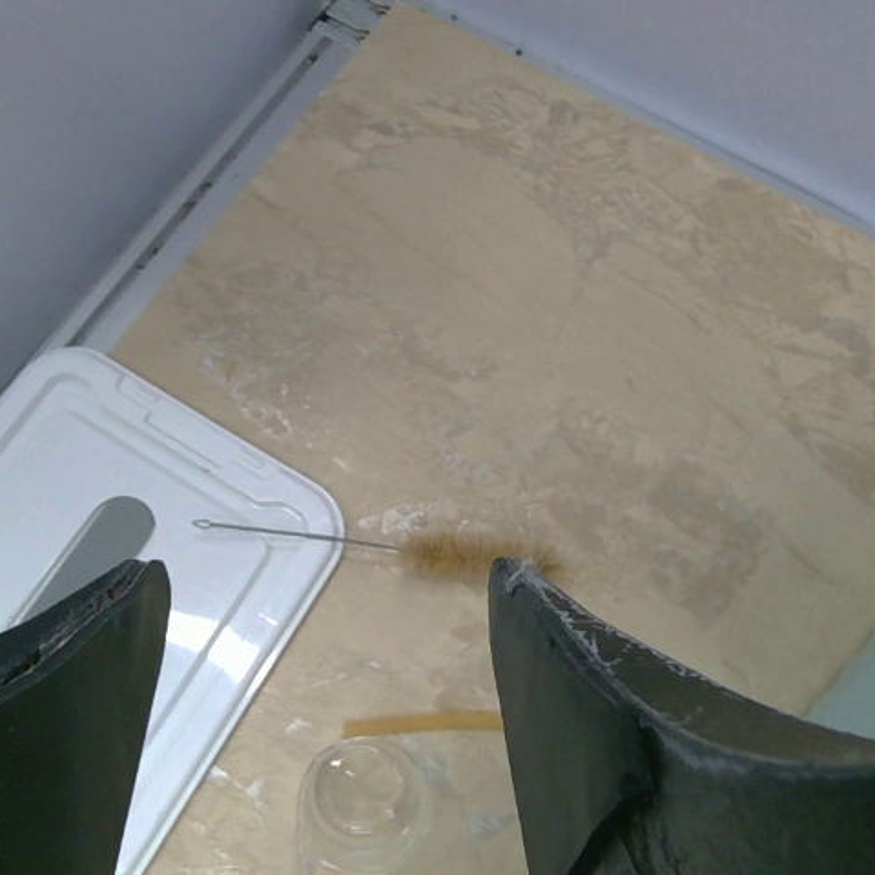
Fingertips to the brush at column 449, row 555: how far (centimetres)? Roughly 30.5 centimeters.
Tell me the gap between the fingertips and the white lid at column 84, row 438. I need it in centimetres. Roughly 33.5 centimeters.
